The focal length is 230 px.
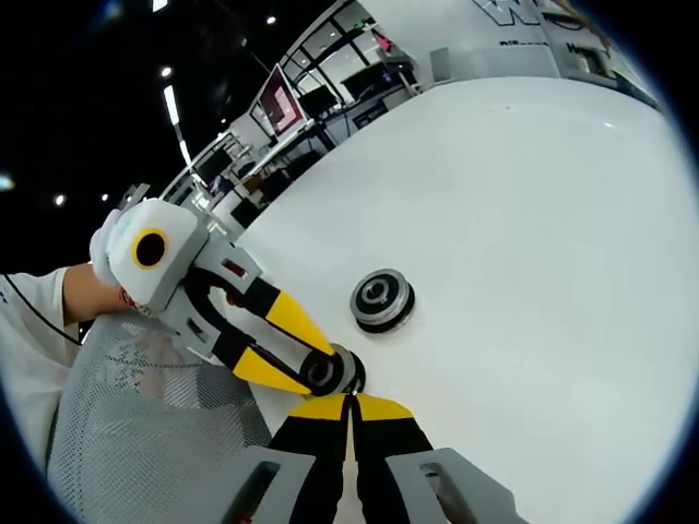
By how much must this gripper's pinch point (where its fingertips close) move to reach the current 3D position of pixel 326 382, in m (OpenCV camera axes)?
(-0.019, -0.001, 0.001)

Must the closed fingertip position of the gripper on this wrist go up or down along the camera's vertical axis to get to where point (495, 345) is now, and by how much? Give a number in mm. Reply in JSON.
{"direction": "up", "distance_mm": 26}

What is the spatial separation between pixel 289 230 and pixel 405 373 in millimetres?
301

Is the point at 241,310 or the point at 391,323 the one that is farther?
the point at 241,310

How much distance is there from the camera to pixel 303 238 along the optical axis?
1.020ft

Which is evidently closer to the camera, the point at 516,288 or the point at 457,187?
the point at 516,288

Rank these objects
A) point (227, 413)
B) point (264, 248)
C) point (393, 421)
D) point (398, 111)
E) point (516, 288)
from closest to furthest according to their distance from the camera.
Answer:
point (393, 421) < point (516, 288) < point (227, 413) < point (264, 248) < point (398, 111)

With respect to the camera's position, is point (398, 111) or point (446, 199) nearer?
point (446, 199)

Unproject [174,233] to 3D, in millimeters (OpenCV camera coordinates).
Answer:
(-113, -30, 113)

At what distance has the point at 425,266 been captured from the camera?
0.546 ft

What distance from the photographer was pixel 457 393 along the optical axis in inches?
3.98

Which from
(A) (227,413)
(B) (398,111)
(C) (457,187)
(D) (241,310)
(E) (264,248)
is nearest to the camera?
(A) (227,413)

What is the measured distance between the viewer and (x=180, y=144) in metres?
3.081

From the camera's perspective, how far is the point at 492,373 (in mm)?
97

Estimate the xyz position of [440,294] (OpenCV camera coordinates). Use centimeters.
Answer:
(5.9, 0.9, 14.5)

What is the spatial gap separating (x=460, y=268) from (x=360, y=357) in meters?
0.092

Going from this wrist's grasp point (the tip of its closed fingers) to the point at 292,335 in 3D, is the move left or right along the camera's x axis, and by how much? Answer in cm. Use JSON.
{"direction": "left", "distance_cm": 4.0}

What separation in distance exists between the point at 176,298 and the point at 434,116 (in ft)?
1.869

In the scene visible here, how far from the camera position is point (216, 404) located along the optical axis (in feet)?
0.586

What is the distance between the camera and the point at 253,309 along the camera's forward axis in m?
0.137

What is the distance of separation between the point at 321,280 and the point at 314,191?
0.271 meters

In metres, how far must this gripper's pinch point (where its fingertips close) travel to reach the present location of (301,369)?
0.041

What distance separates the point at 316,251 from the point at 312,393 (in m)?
0.175

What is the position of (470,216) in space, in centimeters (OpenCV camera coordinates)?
(10.0, -5.4, 17.1)

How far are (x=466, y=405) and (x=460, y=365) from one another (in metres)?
0.024

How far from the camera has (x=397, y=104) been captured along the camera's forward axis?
178.3 centimetres

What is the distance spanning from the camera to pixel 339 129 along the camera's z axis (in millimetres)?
1815
